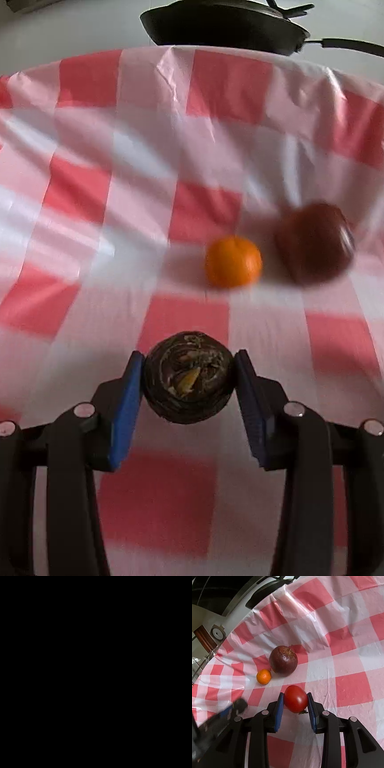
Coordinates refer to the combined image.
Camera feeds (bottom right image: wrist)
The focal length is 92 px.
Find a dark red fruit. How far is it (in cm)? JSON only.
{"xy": [283, 661], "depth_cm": 18.0}
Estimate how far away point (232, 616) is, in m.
0.690
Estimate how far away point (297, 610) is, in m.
0.134
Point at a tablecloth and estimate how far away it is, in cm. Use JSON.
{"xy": [362, 640], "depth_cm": 14.2}
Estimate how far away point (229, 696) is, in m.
0.262
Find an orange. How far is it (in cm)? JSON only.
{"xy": [263, 676], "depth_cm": 21.8}
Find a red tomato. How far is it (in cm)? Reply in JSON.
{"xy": [296, 698], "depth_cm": 9.9}
